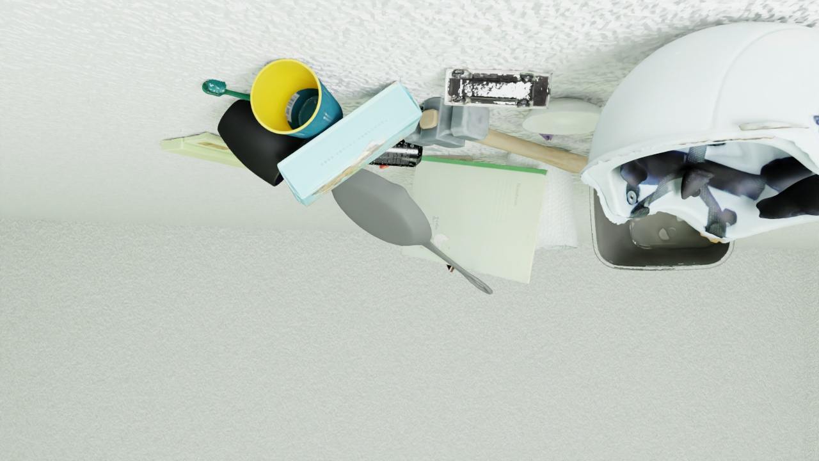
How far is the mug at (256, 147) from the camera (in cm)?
77.4
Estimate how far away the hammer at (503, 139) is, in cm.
82.1
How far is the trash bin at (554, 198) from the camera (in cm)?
99.7
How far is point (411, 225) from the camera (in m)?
0.945
